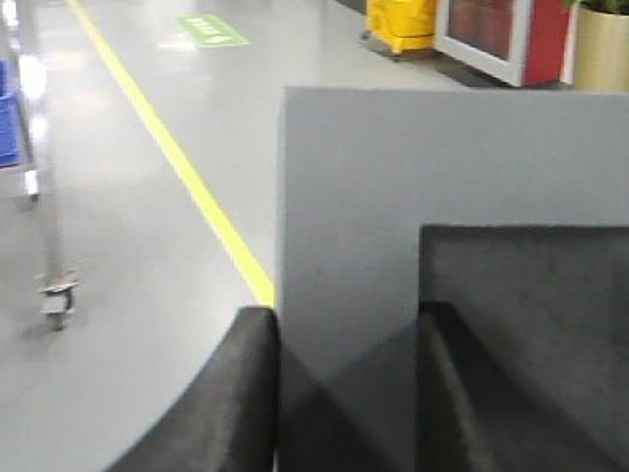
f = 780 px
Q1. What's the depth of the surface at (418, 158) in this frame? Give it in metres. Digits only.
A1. 0.11

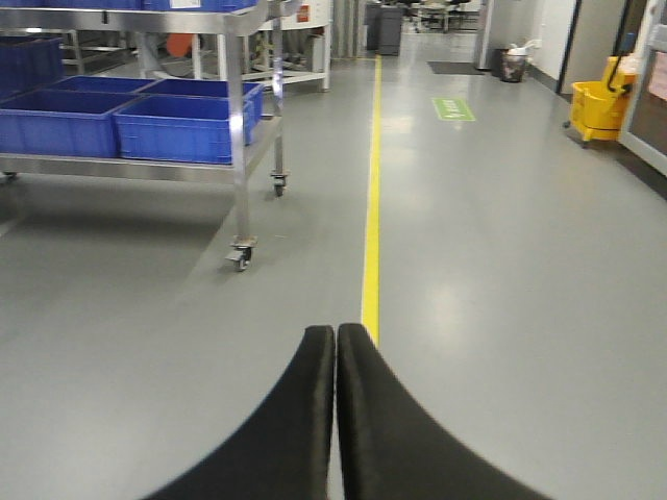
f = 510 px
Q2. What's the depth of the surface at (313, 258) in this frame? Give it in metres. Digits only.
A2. 1.95

